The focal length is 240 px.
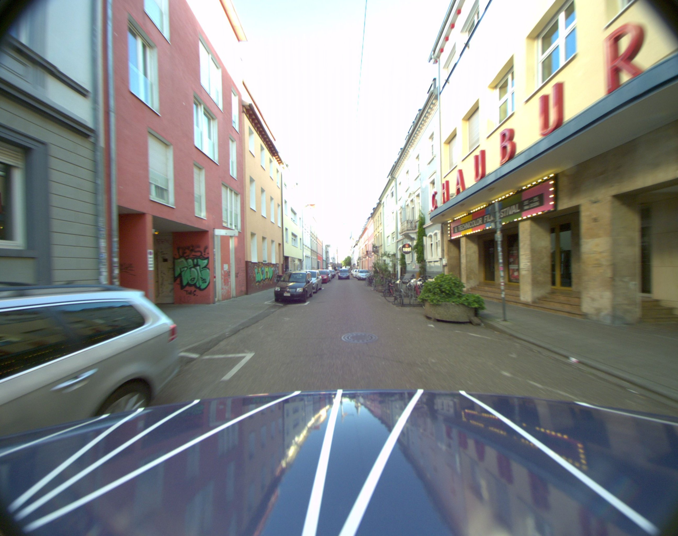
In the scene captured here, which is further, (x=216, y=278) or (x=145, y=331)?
(x=216, y=278)

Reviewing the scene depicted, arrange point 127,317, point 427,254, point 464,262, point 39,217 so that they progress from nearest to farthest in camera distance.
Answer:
point 127,317 < point 39,217 < point 464,262 < point 427,254

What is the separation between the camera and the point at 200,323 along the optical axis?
24.5 feet

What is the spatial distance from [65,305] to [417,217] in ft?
66.7

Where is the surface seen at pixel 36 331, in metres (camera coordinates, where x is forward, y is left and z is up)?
(1.68, 2.14, -0.43)

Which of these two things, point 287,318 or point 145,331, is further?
point 287,318

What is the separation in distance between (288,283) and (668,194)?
1183 cm

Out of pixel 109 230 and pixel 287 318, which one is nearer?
pixel 109 230

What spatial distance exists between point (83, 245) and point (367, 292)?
13.6m

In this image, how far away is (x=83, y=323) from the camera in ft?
6.62

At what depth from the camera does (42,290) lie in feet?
14.7

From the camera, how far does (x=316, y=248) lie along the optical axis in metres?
50.7

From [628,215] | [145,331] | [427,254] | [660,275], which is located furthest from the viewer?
[427,254]

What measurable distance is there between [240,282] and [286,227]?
1126cm

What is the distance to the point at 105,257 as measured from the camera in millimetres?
5686

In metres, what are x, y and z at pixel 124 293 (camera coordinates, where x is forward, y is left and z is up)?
(6.83, 6.19, -0.66)

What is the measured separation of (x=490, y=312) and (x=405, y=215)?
1737cm

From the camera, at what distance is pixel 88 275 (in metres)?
5.29

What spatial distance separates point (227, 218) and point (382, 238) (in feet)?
97.9

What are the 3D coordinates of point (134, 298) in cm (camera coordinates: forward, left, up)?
(678, 586, -78)

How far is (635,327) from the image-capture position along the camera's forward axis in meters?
5.33

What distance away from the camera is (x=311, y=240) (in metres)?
42.2

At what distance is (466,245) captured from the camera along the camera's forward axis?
11855mm
